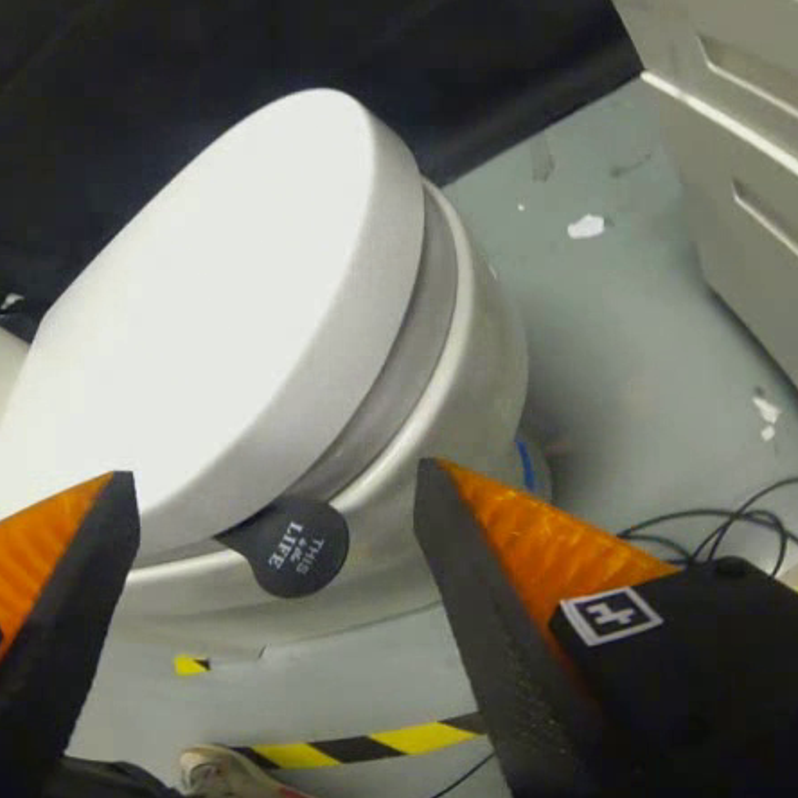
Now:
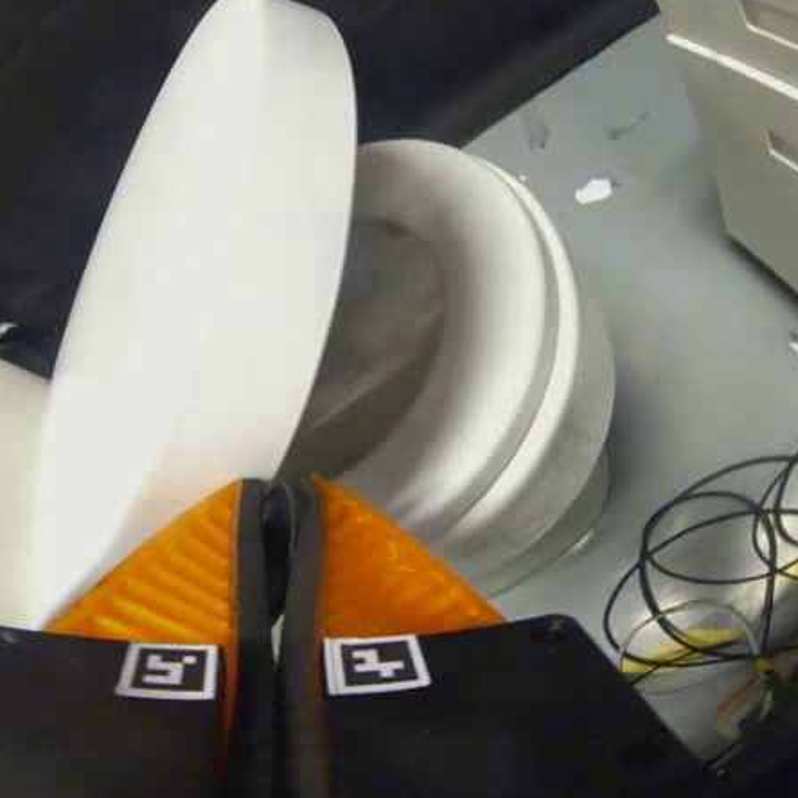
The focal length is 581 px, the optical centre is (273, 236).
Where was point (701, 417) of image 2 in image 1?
[650, 461]
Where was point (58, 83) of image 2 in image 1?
[86, 74]
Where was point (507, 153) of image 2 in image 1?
[511, 182]
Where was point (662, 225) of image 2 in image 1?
[646, 266]
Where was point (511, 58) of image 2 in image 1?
[530, 86]
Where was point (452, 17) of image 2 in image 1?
[473, 41]
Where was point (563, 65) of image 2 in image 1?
[581, 98]
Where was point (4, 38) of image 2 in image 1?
[39, 27]
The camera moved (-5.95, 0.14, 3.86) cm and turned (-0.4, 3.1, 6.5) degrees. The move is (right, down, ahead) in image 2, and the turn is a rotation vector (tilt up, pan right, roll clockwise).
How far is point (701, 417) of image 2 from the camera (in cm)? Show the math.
In image 1: (650, 461)
Lens distortion: too large to triangulate
Depth ≈ 46.8 cm
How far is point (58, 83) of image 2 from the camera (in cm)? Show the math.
In image 1: (86, 74)
Lens distortion: too large to triangulate
Depth ≈ 94.4 cm
